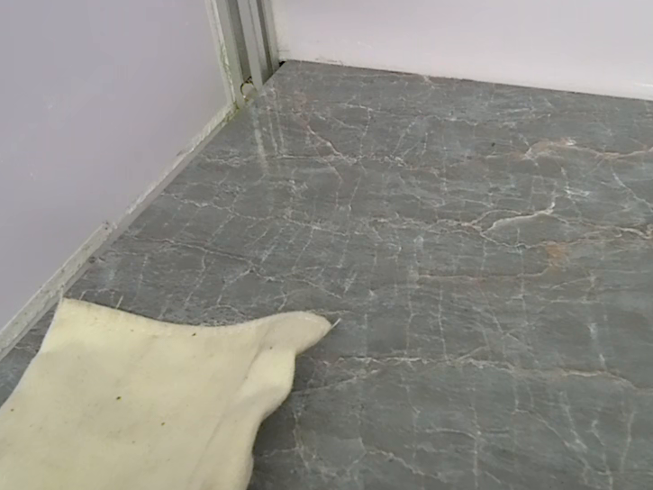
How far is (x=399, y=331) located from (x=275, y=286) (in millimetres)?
65

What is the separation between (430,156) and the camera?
35.8cm

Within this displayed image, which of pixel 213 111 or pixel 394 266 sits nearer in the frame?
pixel 394 266

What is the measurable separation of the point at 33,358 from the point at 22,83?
5.50 inches

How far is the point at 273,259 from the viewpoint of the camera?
30.5 centimetres

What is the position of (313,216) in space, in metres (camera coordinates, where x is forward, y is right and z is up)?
(0.327, -0.005, 0.013)

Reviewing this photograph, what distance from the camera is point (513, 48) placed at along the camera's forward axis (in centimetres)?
42.3

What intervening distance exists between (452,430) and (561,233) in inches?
4.86

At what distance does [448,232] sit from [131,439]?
0.561 feet

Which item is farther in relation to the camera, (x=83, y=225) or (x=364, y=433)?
(x=83, y=225)

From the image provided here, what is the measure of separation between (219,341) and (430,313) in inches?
3.60

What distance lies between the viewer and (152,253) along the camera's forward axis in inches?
12.53

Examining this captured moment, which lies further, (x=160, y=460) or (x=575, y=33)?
(x=575, y=33)

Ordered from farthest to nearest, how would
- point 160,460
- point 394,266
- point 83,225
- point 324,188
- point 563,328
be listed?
point 83,225, point 324,188, point 394,266, point 563,328, point 160,460

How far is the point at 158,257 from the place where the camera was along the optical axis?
31.6 centimetres

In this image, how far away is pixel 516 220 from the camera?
0.307 meters

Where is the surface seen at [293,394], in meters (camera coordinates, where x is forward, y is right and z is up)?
(0.242, -0.012, -0.056)

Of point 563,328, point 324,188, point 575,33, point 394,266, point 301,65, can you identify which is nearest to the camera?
point 563,328

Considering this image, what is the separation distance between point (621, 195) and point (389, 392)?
0.170 m

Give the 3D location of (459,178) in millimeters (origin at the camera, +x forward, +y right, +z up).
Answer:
(339, 76, 34)

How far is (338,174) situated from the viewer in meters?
0.355

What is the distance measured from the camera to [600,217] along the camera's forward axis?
0.989ft

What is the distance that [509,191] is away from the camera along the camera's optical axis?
1.065 feet
